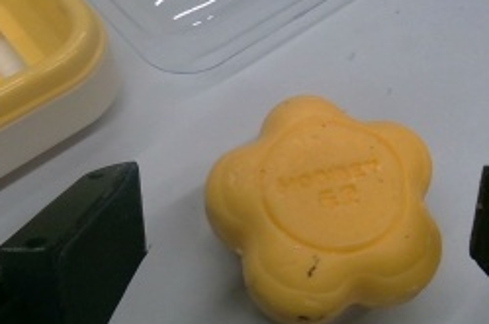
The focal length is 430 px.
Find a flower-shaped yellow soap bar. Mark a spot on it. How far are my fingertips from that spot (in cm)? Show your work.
Where the fingertips would meet: at (302, 190), depth ≈ 11.4 cm
Flower-shaped yellow soap bar: at (315, 192), depth ≈ 10.7 cm
Ahead = object depth − fingertip depth = 10.7 − 11.4 = -0.7 cm
Right of the fingertips ≈ 0.3 cm
Down from the fingertips ≈ 0.0 cm
Straight-line distance = √(ahead² + right² + down²) = √((-0.7)² + 0.3² + 0.0²) = 0.8 cm
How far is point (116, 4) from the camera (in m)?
0.185
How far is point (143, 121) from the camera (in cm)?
15.7
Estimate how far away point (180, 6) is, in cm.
18.6
